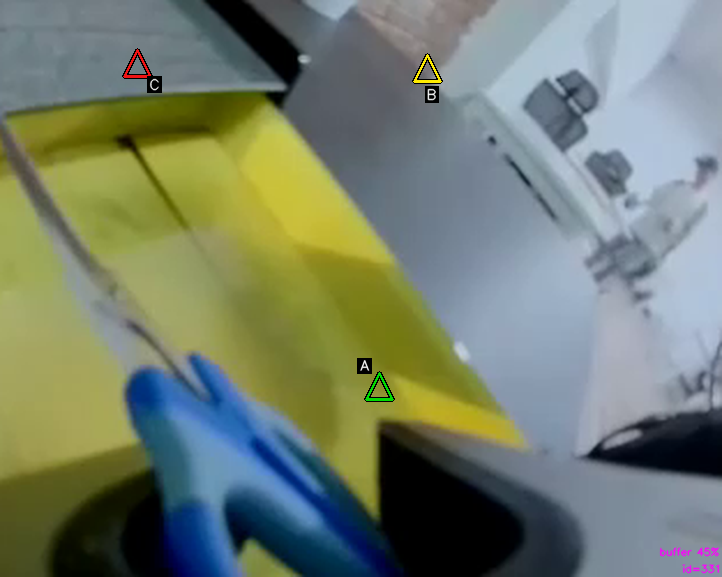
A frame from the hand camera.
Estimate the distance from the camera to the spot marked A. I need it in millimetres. 165
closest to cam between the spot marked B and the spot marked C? spot marked C
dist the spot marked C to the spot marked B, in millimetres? 1247
